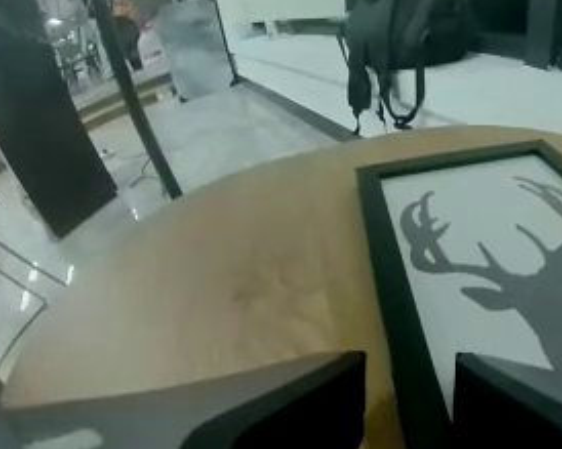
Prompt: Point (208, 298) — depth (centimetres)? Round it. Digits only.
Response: 18

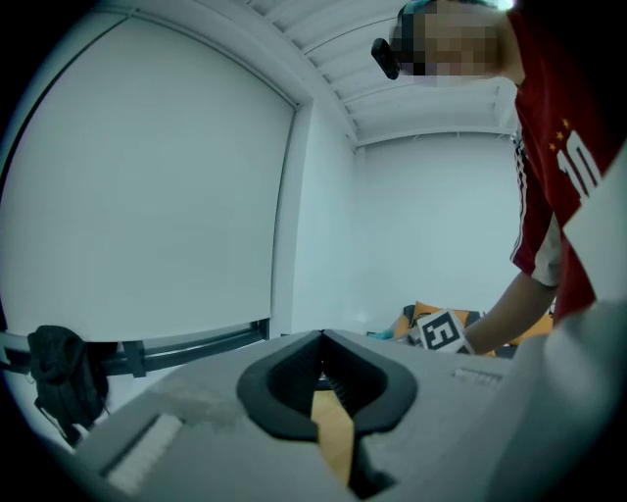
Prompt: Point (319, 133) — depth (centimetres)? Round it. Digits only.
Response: 123

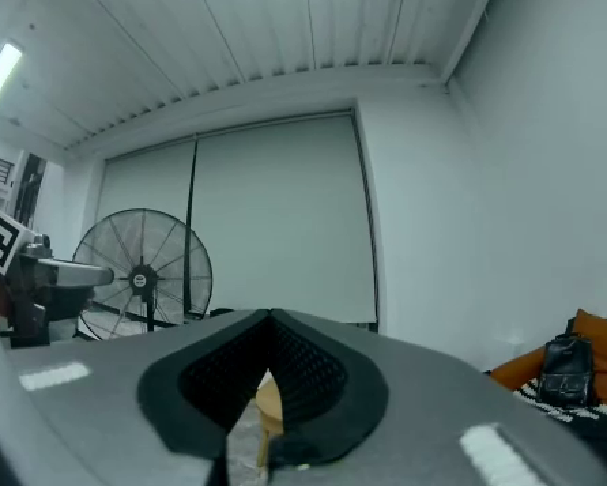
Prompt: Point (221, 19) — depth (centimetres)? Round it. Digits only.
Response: 97

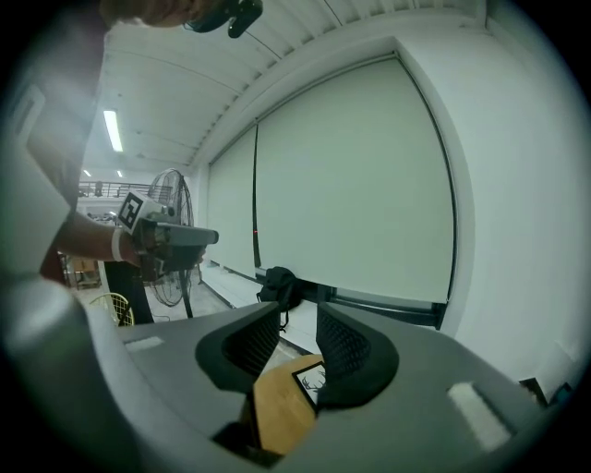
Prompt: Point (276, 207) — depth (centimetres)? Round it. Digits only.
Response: 140

